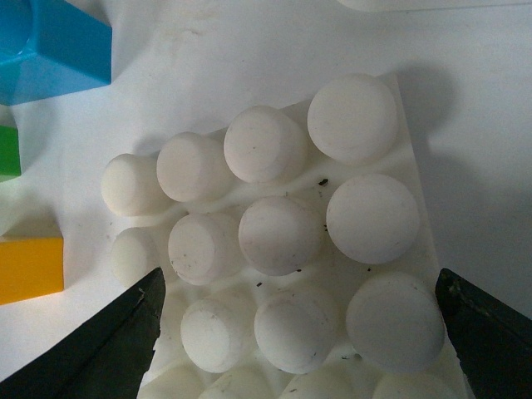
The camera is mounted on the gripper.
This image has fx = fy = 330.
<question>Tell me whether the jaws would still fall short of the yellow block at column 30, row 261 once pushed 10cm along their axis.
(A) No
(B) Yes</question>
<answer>A</answer>
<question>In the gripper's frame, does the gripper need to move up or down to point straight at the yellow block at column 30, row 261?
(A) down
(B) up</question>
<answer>A</answer>
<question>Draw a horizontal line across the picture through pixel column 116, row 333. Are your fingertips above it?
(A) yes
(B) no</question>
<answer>A</answer>
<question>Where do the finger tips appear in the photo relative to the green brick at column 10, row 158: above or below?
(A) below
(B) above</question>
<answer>A</answer>
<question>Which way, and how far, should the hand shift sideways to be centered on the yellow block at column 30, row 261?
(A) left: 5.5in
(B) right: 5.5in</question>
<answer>A</answer>
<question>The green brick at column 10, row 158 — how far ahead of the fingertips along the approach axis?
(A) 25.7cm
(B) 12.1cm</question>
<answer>B</answer>
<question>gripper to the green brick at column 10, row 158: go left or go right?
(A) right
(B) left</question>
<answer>B</answer>
